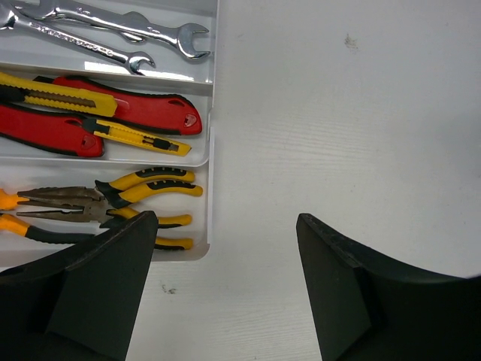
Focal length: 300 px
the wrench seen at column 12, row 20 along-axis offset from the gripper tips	197mm.
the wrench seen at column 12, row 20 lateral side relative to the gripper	Left.
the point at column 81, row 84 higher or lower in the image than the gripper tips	Higher.
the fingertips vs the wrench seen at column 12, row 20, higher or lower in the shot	Lower.
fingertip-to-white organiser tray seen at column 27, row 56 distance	262mm.
